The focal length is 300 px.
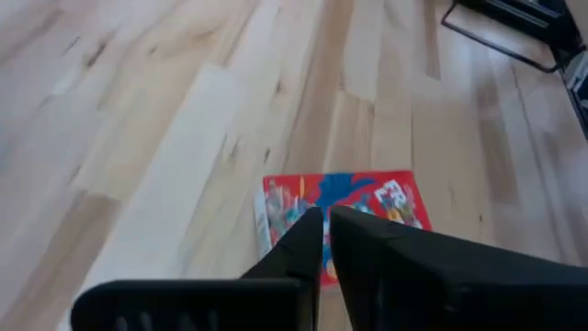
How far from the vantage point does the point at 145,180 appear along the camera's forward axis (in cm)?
21.3

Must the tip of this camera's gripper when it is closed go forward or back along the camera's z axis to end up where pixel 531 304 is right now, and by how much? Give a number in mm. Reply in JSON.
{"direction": "back", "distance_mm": 74}

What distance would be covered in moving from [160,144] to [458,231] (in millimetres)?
272

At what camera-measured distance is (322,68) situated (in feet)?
1.058

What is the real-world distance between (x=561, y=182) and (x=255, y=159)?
1.194 ft

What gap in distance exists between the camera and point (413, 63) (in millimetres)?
375

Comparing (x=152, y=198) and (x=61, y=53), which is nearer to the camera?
(x=152, y=198)

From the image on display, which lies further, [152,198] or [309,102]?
[309,102]

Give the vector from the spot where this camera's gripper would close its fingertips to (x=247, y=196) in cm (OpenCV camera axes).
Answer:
(-4.8, 0.2, 12.0)

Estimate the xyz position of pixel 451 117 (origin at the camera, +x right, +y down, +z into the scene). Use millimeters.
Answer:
(181, -60, 348)

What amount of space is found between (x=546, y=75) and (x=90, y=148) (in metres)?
0.601

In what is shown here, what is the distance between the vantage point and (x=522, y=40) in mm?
486

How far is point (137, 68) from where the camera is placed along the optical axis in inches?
10.01

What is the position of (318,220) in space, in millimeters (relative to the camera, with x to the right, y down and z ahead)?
(6, 15, 88)

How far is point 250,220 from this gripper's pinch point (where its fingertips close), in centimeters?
12.3

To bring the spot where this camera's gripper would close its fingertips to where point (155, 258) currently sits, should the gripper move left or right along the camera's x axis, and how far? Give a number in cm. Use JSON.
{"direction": "left", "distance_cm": 10.1}

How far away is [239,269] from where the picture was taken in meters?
0.203

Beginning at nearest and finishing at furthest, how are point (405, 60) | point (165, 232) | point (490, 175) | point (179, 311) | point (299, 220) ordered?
point (179, 311)
point (299, 220)
point (165, 232)
point (490, 175)
point (405, 60)

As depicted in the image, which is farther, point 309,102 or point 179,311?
point 309,102

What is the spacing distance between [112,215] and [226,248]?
3.07 inches

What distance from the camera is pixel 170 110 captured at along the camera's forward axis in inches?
9.65

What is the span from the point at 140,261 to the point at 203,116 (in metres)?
0.123

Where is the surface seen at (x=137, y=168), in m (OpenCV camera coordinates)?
(-0.116, 0.000, 0.215)

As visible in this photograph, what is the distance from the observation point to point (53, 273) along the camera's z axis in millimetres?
172

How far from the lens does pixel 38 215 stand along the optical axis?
184 millimetres

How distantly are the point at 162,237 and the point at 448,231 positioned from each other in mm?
242

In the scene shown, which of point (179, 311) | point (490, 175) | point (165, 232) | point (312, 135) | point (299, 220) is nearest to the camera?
point (179, 311)
